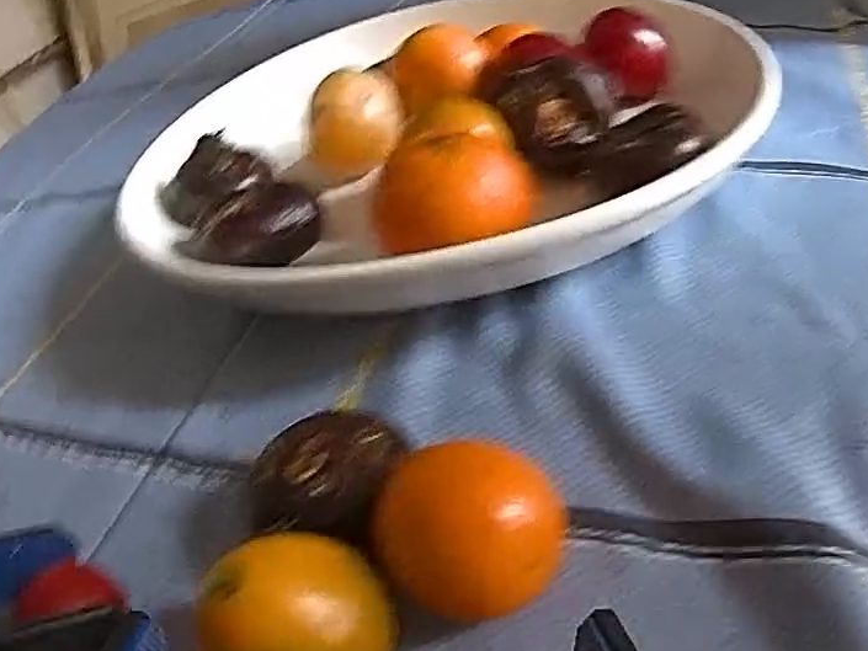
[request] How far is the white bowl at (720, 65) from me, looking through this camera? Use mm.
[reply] around 247 millimetres
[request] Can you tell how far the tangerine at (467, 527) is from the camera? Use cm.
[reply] around 14 centimetres
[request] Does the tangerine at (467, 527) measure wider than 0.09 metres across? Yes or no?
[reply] no
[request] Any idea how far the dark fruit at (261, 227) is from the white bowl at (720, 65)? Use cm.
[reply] around 19 centimetres
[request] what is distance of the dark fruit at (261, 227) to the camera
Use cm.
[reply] around 24 centimetres
